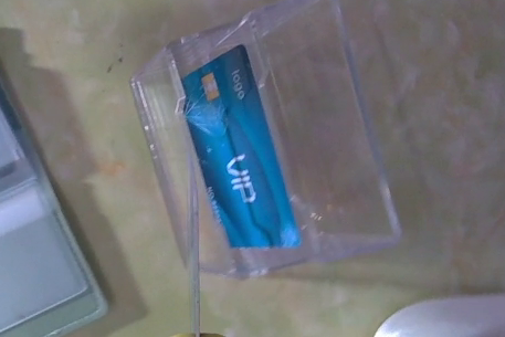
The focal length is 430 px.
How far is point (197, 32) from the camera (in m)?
0.22
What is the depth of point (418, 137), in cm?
23.4
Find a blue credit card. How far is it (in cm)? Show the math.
Position in the image: (225, 117)
Edge pixels: (209, 62), (264, 246)
Apparent size = √((264 − 209)² + (246 − 62)²) = 192 px
True size ≈ 8.5 cm
Distance = focal length × true size ÷ apparent size = 430 × 8.5 ÷ 192 = 19.0 cm
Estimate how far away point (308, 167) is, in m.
0.23
